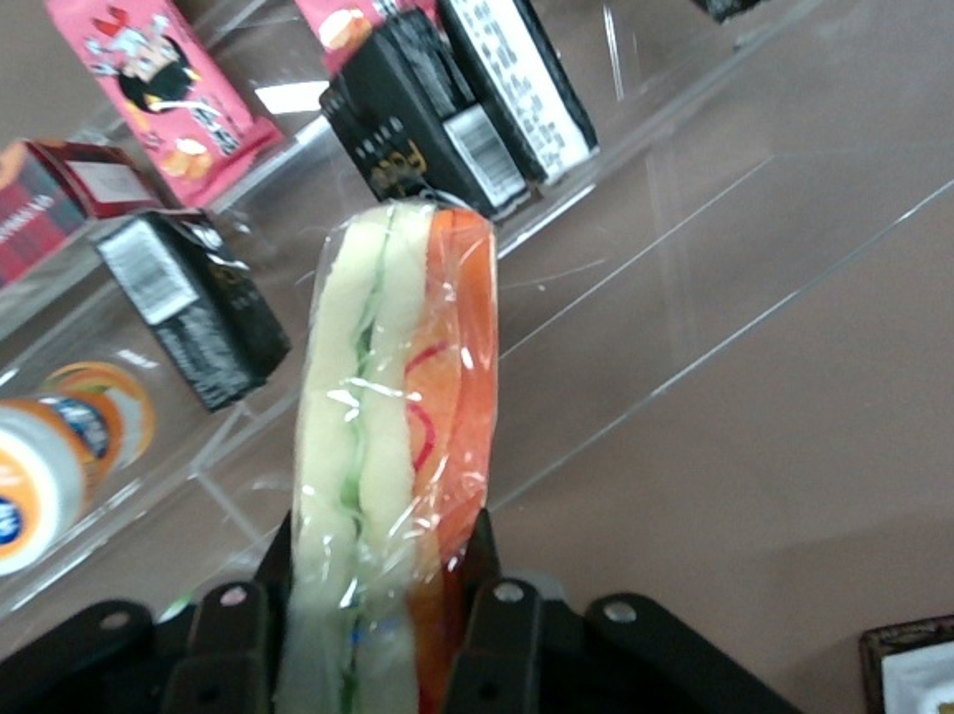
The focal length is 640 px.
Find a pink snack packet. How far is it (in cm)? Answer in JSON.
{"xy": [152, 61], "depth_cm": 27.8}
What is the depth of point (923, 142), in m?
0.35
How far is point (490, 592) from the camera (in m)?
0.11
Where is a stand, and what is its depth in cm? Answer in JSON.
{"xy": [690, 252], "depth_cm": 36.0}
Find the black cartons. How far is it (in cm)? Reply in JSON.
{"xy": [425, 126], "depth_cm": 21.1}
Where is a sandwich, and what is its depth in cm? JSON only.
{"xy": [391, 450], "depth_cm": 14.5}
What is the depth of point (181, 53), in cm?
27.8
